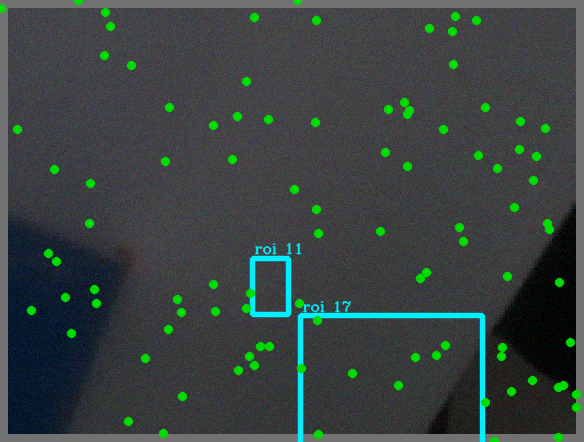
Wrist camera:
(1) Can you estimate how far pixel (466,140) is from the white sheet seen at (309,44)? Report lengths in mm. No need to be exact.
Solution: 68 mm
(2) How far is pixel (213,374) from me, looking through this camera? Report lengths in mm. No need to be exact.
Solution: 354 mm
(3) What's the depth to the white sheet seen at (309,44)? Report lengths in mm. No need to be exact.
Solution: 308 mm
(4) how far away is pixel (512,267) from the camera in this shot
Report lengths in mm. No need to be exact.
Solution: 342 mm
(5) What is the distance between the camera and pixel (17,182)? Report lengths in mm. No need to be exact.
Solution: 320 mm
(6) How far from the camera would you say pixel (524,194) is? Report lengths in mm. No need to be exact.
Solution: 332 mm
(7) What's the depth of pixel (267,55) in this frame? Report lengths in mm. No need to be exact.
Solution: 308 mm
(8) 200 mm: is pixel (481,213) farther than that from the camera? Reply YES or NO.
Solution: YES
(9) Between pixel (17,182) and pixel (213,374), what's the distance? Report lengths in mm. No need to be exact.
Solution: 115 mm
